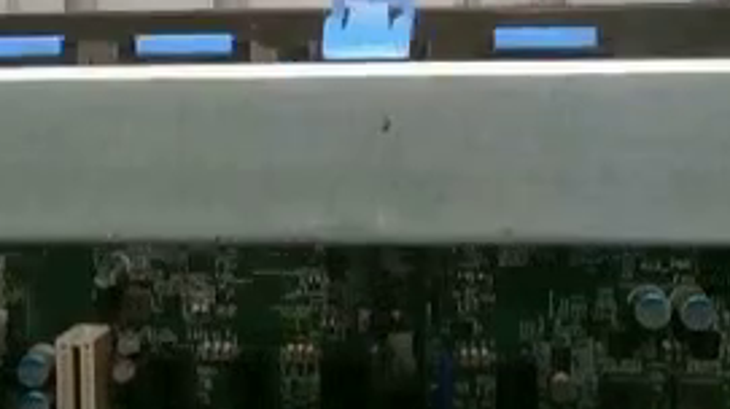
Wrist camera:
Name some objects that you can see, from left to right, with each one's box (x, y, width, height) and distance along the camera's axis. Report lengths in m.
1. cylindrical capacitor: [16, 344, 41, 46], 0.253 m
2. cylindrical capacitor: [628, 285, 43, 46], 0.237 m
3. cylindrical capacitor: [671, 285, 46, 49], 0.236 m

